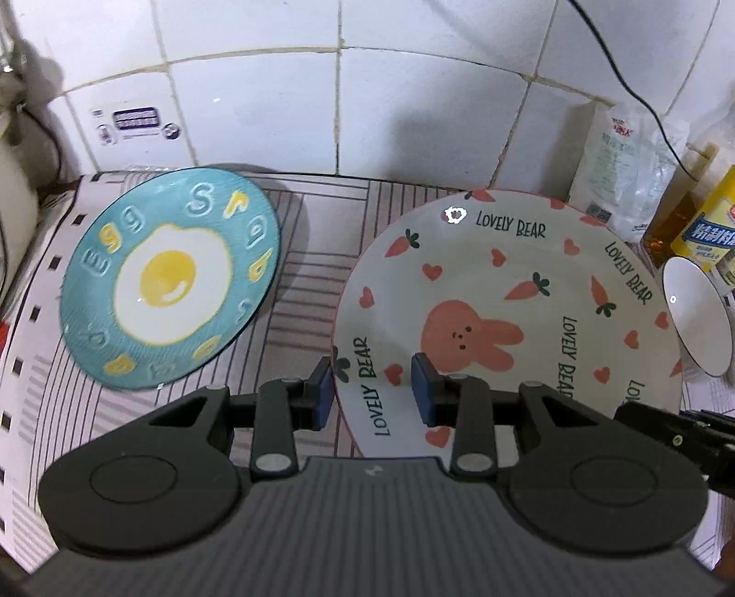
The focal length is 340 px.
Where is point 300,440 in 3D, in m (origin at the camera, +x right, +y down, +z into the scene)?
(-0.040, 0.091, 0.189)

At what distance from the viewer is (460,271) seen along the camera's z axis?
187 mm

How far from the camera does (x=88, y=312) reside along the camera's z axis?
0.672ft

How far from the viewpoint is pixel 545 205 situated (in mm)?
186

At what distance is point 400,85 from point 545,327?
0.20 meters

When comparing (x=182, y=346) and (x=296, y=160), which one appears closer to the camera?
(x=182, y=346)

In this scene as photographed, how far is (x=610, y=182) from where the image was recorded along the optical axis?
0.23m

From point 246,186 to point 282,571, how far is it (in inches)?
10.41

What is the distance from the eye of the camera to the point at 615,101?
20.2cm

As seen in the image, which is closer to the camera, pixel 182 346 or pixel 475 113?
pixel 182 346

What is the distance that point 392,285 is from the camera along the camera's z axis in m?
0.17

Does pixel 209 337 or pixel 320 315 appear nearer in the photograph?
pixel 209 337

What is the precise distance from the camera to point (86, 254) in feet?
0.72

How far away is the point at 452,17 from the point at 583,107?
5.29 inches

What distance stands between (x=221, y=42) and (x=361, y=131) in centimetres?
14.3

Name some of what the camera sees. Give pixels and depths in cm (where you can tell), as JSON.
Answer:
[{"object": "tiled wall", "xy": [257, 105], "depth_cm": 25.1}, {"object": "blue fried-egg plate", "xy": [170, 275], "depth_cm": 23.8}, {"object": "white ribbed bowl", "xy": [698, 321]}]

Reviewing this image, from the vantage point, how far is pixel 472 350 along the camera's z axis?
0.17 m

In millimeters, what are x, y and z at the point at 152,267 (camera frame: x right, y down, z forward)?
(-175, -17, 240)
